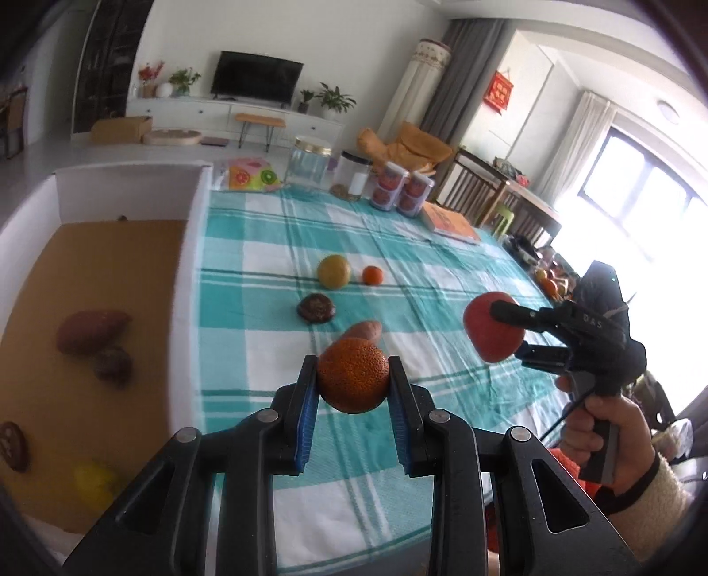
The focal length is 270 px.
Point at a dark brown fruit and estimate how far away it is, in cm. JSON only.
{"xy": [315, 308], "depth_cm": 32.9}
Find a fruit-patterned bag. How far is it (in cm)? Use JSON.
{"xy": [252, 175], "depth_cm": 51.3}
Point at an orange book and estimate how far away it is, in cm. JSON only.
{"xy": [452, 224], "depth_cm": 75.9}
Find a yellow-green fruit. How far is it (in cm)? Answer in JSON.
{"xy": [334, 271], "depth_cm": 37.4}
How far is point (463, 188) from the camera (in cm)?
230.6
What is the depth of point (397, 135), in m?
2.48
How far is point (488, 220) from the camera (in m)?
2.11
